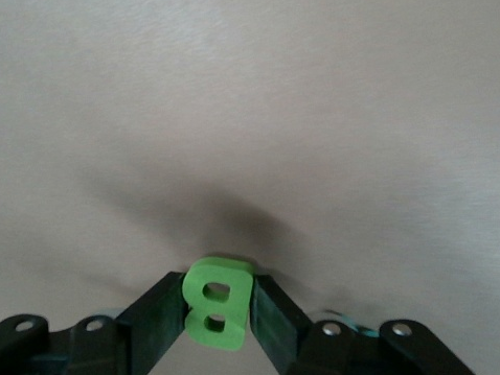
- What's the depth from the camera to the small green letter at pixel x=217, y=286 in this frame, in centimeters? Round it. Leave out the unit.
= 15
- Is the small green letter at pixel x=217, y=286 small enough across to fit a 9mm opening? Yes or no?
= No.
